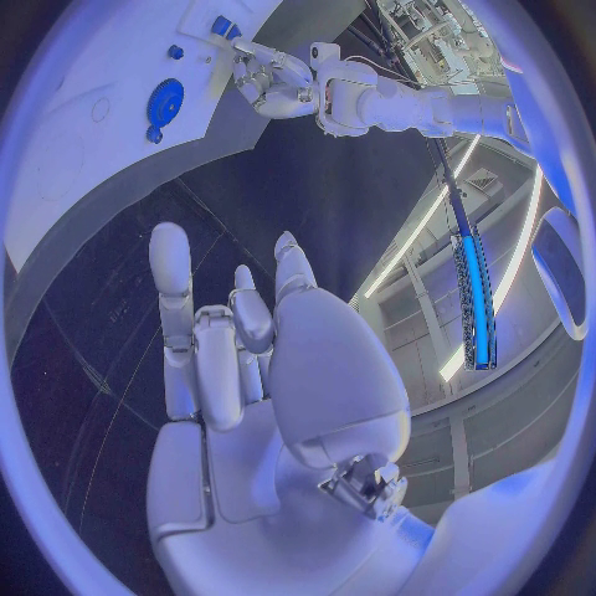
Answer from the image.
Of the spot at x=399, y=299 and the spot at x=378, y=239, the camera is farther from the spot at x=399, y=299.
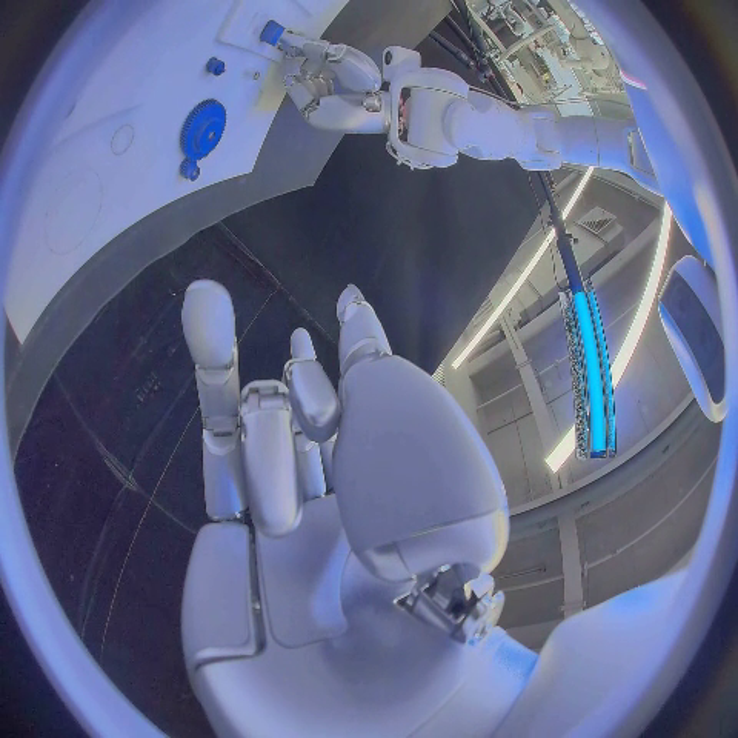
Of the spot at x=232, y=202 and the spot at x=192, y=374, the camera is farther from the spot at x=192, y=374.
